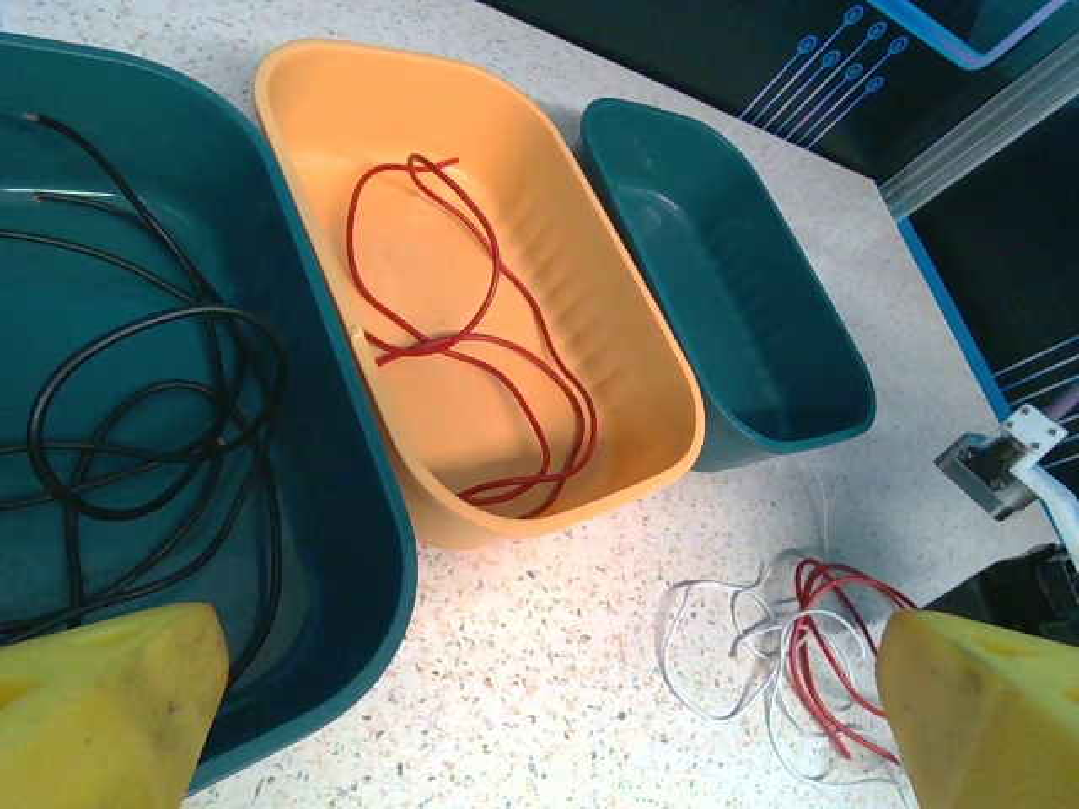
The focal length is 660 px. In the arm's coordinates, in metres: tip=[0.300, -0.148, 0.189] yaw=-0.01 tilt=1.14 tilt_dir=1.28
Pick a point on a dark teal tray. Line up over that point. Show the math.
Dark teal tray: at (781, 371)
Where the gripper would land: (328, 730)
Gap right in the picture ≈ 0.280 m
Gap up in the picture ≈ 0.253 m
Picture right, in the arm's axes = (cos(yaw), sin(yaw)) = (cos(-0.01), sin(-0.01)) = (1.000, -0.010)
Picture up, in the arm's axes = (-sin(yaw), cos(yaw)) = (0.010, 1.000)
Move = gap right · picture right + gap up · picture up = 0.280 · (1.000, -0.010) + 0.253 · (0.010, 1.000) = (0.283, 0.250) m
Target = tip + move = (0.300, -0.148) + (0.283, 0.250) = (0.583, 0.102) m
Length of the move = √(0.283² + 0.250²) = 0.378 m
Lined up to begin with (within 0.02 m)? 0.378 ≥ 0.02, so no
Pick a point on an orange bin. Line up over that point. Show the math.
Orange bin: at (346, 108)
Where the gripper would land: (328, 730)
Gap right in the picture ≈ -0.040 m (as if seen from straight overhead; perspective puts the point's pixel right of the landing spot)
Gap up in the picture ≈ 0.282 m
Picture right, in the arm's axes = (cos(yaw), sin(yaw)) = (cos(-0.01), sin(-0.01)) = (1.000, -0.010)
Picture up, in the arm's axes = (-sin(yaw), cos(yaw)) = (0.010, 1.000)
Move = gap right · picture right + gap up · picture up = -0.040 · (1.000, -0.010) + 0.282 · (0.010, 1.000) = (-0.037, 0.282) m
Target = tip + move = (0.300, -0.148) + (-0.037, 0.282) = (0.263, 0.134) m
Length of the move = √((-0.037)² + 0.282²) = 0.284 m
Lined up to begin with (within 0.02 m)? 0.284 ≥ 0.02, so no
